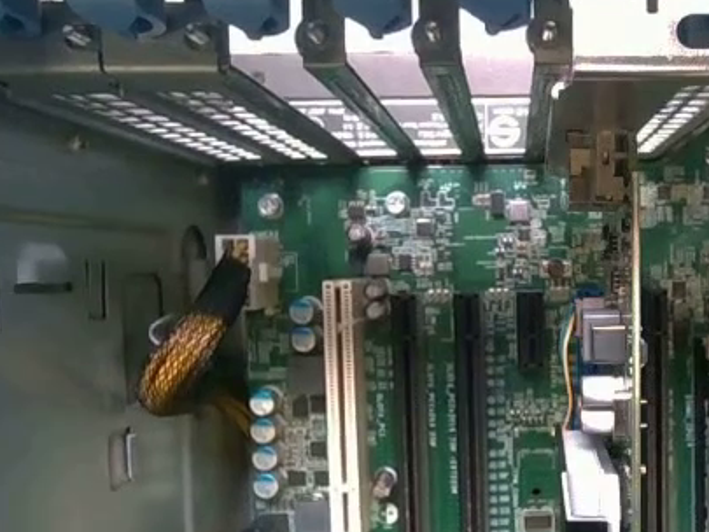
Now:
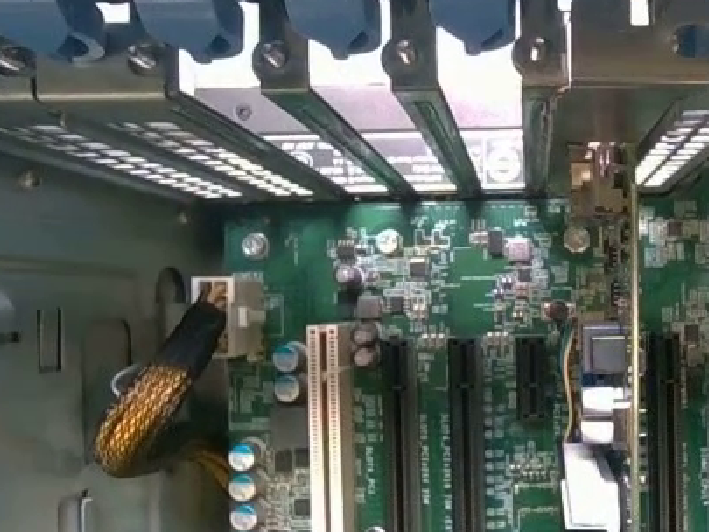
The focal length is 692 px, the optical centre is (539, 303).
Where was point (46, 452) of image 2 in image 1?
[96, 391]
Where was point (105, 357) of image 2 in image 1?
[141, 308]
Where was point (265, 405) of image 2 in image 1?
[282, 355]
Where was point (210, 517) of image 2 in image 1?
[233, 459]
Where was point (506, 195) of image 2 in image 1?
[507, 159]
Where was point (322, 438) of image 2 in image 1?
[338, 384]
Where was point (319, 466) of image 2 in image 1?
[335, 410]
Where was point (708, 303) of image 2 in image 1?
[694, 262]
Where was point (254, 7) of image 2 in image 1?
out of view
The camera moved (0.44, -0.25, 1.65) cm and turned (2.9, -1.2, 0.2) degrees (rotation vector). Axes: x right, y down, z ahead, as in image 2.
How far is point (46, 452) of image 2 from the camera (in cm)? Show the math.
Same point in image 1: (96, 391)
Lens distortion: too large to triangulate
Estimated depth ≈ 14.6 cm
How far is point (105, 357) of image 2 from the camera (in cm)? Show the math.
Same point in image 1: (141, 308)
Lens distortion: small
With the camera's turn undone = (141, 308) rotated by (-2.9, 1.2, -0.2) degrees = (159, 344)
Parallax in x = 159 - 105 = 54 px
Pixels from centre = 159 - 539 = -380 px
Depth = (focal length · move right - pixels from centre · move ahead) / parallax = (692 · 0.44 - (-380) · 1.65) / 54 = (304.48 - (-627)) / 54 = 931.48 / 54 = 17.2 cm
